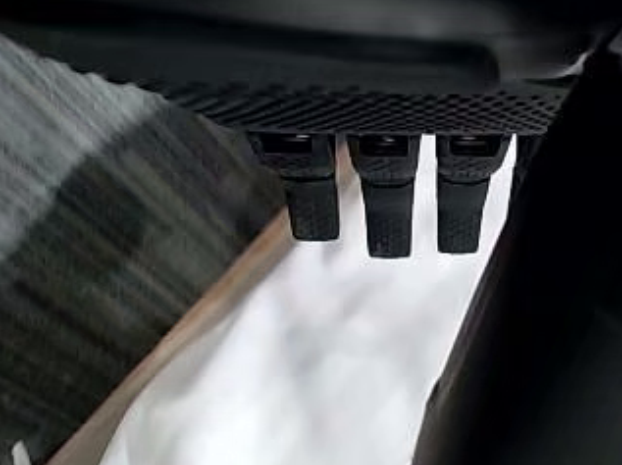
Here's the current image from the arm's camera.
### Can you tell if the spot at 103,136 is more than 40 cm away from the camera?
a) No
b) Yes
b)

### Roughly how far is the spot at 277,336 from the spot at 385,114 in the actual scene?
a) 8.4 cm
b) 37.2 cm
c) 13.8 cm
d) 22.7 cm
d)

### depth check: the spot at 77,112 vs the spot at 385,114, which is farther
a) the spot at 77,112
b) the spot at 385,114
a)

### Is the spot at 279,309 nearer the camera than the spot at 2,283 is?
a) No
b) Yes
b)

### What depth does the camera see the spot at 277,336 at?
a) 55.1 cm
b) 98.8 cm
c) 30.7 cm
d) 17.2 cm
c)

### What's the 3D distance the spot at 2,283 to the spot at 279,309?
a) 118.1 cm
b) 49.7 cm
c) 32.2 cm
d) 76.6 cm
b)

